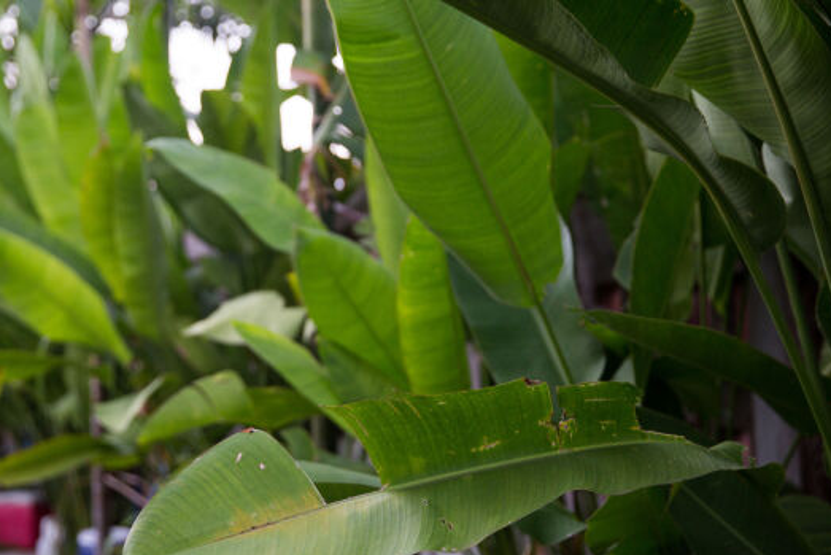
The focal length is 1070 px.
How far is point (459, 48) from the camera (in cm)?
132.3
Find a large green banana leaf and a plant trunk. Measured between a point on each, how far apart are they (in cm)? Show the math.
Large green banana leaf: at (415, 501), depth: about 125.8 cm
Plant trunk: at (99, 530), depth: about 303.8 cm
Difference in the image plane: about 88.6 cm
Depth difference = 303.8 - 125.8 = 178.0 cm
Total distance = sqrt(difference in the image plane^2 + depth difference^2) = sqrt(88.6^2 + 178.0^2) = 198.8 cm
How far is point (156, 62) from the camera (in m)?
2.664
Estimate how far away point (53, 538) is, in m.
4.295
